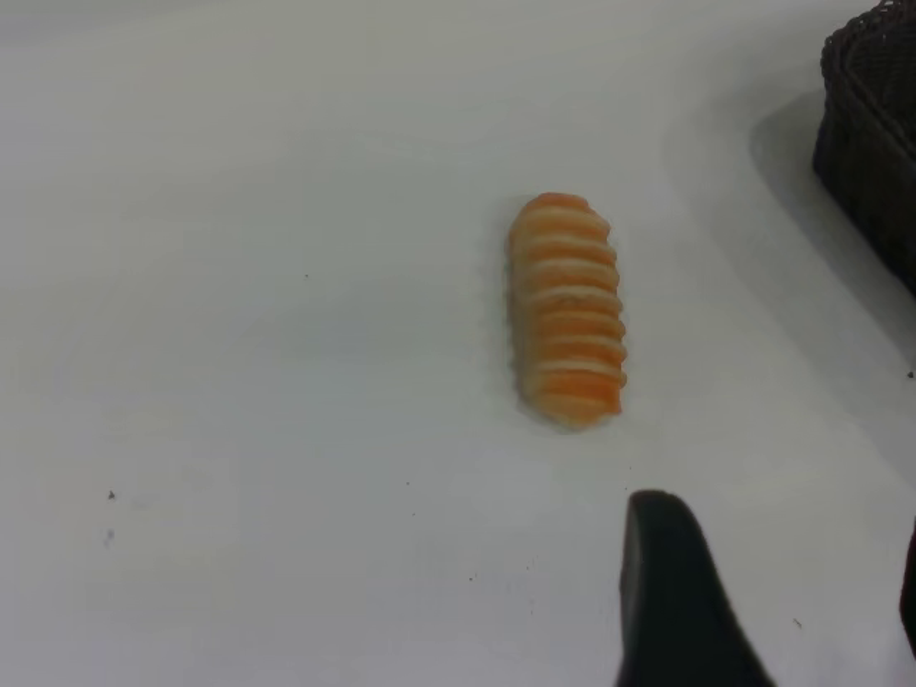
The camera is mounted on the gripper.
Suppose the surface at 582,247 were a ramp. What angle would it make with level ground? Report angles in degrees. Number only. 13
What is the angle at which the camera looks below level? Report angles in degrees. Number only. 64
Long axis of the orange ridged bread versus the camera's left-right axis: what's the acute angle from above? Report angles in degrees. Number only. 88
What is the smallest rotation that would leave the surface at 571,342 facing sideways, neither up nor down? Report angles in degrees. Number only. 80
